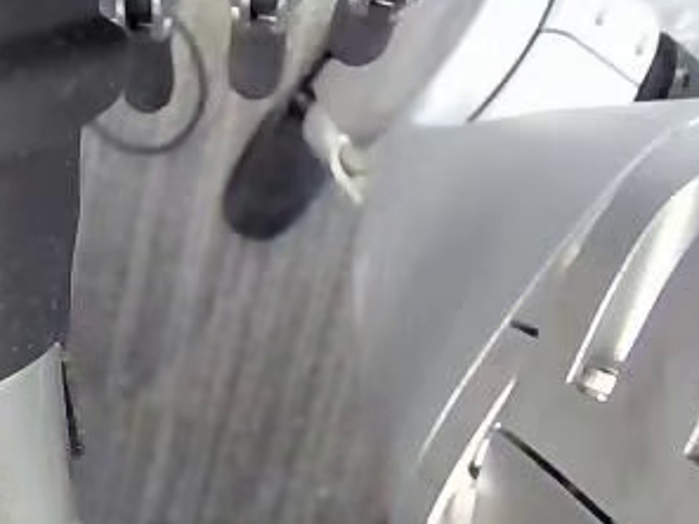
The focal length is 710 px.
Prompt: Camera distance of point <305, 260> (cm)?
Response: ~59.1 centimetres

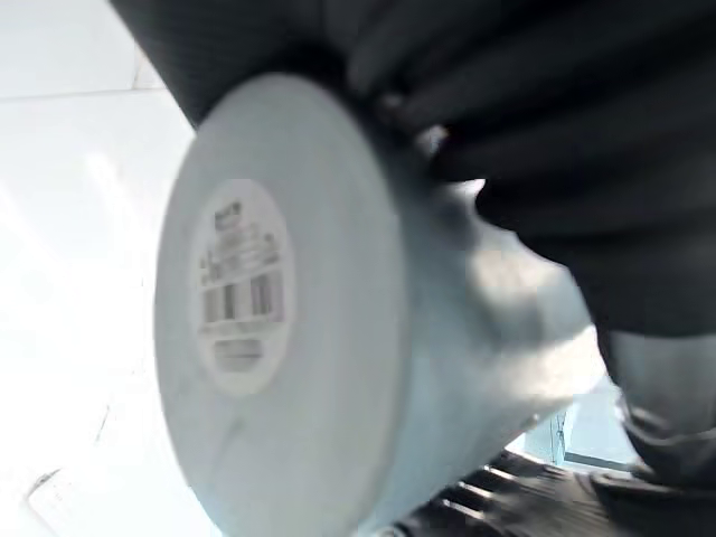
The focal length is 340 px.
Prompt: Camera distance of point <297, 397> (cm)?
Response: ~7.4 centimetres

